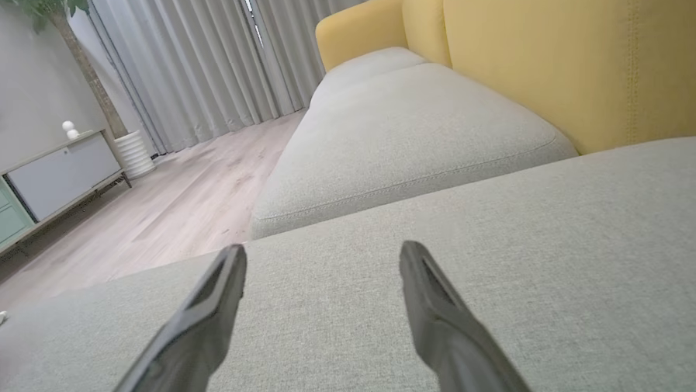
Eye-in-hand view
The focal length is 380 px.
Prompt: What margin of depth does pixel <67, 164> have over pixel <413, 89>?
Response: about 1.30 metres

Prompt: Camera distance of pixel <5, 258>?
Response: about 2.16 metres

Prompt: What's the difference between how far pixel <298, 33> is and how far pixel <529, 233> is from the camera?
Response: about 3.22 metres

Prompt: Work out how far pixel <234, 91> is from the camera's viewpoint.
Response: about 3.73 metres

